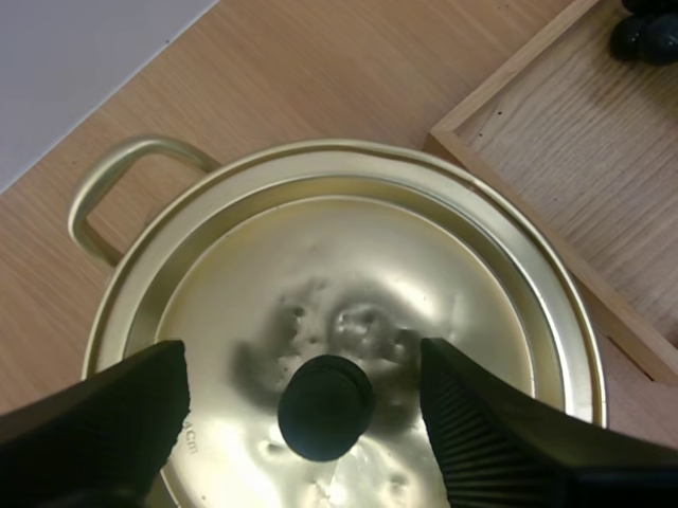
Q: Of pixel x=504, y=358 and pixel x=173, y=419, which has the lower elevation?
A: pixel x=504, y=358
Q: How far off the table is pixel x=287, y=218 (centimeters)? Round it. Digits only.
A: 7
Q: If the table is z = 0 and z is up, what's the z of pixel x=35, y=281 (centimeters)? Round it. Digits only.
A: 0
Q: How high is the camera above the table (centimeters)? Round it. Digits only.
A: 21
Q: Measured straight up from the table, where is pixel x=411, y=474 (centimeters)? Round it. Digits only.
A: 7
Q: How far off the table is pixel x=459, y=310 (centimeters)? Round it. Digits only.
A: 7
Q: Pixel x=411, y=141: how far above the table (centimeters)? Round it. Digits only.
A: 0
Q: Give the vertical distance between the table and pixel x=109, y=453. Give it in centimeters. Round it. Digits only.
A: 13
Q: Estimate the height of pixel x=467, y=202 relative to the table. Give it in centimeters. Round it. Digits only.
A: 8
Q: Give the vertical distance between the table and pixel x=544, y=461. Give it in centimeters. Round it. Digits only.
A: 15
